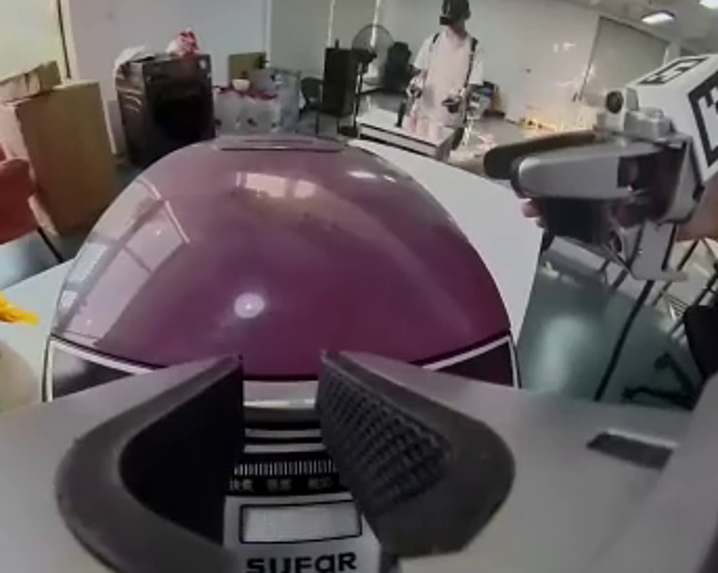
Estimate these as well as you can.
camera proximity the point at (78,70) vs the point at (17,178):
the point at (17,178)
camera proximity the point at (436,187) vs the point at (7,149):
the point at (436,187)
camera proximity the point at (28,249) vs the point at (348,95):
the point at (28,249)
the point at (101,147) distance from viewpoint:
136 centimetres
